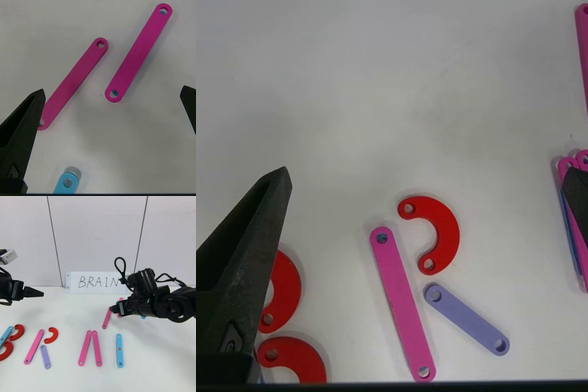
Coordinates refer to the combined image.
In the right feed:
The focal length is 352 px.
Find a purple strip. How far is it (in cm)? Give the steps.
Pixel: (465, 318)
Opposite edges: (426, 287), (507, 352)
Size in pixels = sqrt((507 - 426)^2 + (352 - 287)^2) = 104 px
Physical size: about 9.1 cm
Depth = focal length * physical size / size in pixels = 352 * 9.1 / 104 = 30.8 cm
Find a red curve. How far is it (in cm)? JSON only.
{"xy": [438, 231], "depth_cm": 30.3}
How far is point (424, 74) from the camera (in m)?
0.33
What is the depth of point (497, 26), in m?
0.34
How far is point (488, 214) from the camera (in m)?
0.32
